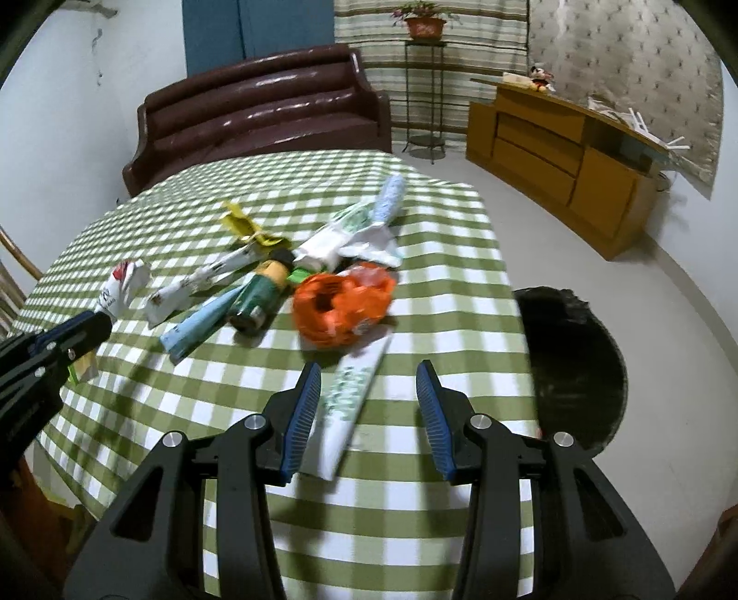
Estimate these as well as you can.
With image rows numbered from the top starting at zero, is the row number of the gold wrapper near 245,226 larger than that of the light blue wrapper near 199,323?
no
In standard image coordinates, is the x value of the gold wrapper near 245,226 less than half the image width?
yes
